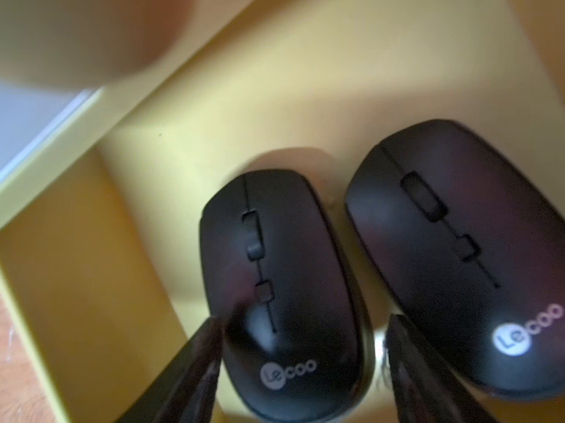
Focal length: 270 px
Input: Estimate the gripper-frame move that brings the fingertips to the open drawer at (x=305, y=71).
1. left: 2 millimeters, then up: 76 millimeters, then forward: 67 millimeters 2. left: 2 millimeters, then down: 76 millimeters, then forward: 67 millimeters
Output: 1
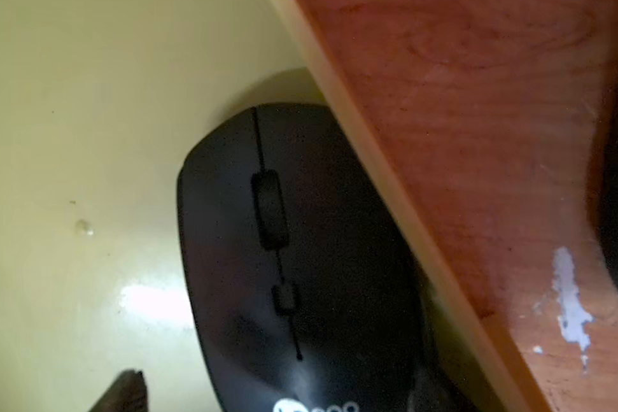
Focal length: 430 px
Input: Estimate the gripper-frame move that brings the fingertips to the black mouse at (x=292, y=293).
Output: Right: 1 millimeter, then up: 16 millimeters, then forward: 12 millimeters.
